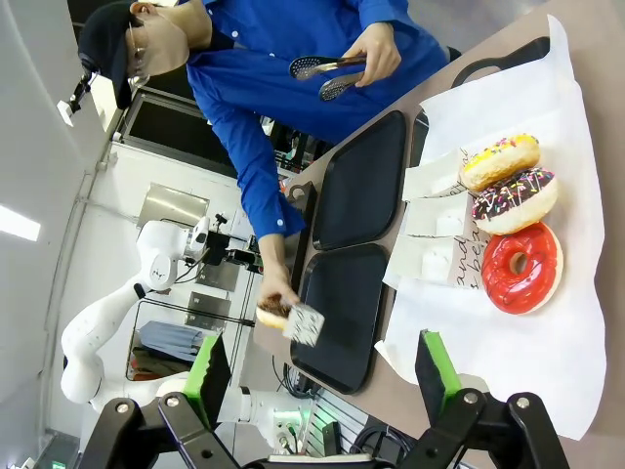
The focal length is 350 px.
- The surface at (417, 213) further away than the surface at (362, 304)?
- No
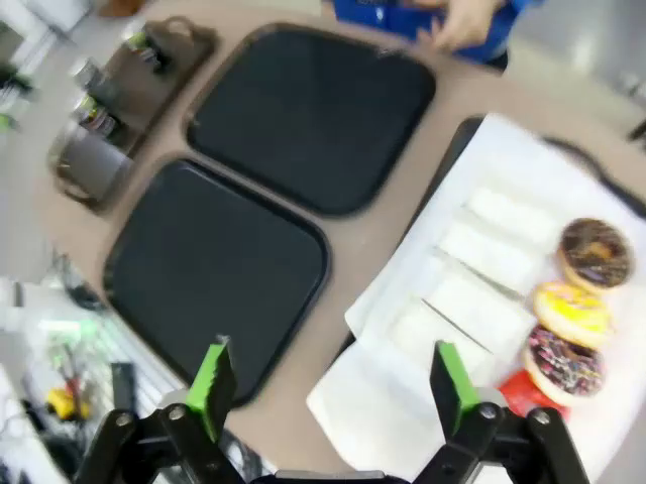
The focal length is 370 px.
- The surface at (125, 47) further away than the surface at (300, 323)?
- Yes
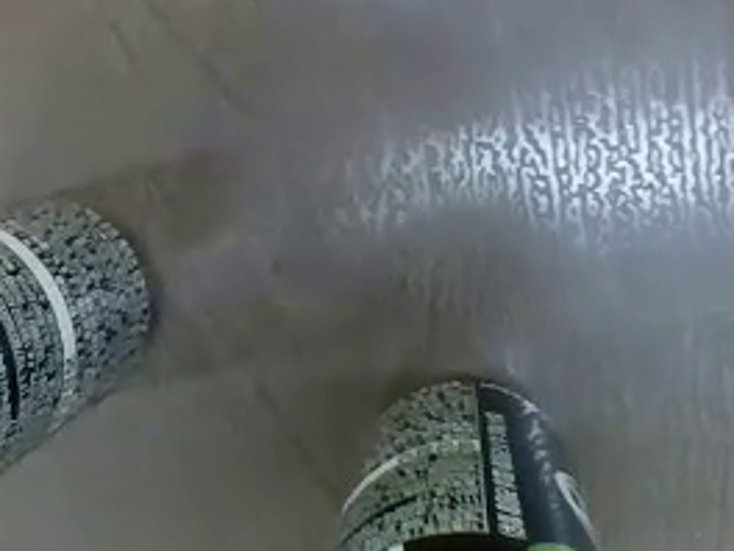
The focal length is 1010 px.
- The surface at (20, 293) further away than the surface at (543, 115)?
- No
